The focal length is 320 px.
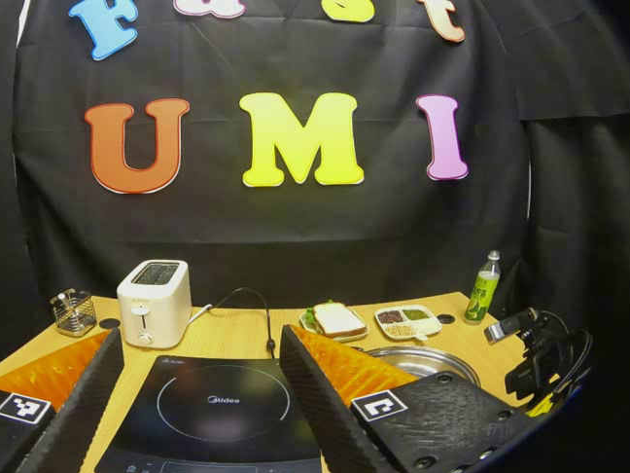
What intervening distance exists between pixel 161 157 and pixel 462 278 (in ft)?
3.426

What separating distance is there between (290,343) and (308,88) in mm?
801

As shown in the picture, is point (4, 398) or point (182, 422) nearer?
point (4, 398)

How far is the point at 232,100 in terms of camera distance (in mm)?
720

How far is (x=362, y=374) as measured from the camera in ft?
0.374

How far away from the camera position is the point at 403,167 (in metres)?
0.875

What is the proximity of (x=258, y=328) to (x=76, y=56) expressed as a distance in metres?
0.995

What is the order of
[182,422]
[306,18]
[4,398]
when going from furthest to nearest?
[306,18] → [182,422] → [4,398]

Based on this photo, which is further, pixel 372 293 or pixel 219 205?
pixel 372 293

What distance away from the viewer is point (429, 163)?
2.921 feet

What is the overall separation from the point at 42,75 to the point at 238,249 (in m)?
0.850

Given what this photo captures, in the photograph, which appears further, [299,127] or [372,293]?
[372,293]

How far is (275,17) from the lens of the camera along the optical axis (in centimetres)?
68.7

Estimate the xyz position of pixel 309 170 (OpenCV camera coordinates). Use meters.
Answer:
(-0.010, -0.195, 0.815)

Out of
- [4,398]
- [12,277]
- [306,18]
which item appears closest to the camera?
[4,398]

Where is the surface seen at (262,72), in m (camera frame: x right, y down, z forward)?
(-0.113, -0.495, 0.721)

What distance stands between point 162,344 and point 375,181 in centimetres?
70.5

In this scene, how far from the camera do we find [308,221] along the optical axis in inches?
33.26

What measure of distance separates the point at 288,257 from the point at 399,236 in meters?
0.340

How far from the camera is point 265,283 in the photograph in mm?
857

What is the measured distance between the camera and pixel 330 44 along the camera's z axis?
748mm

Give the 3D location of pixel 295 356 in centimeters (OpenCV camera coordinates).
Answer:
(-0.5, 6.4, 13.7)

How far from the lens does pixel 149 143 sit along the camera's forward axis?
2.252ft
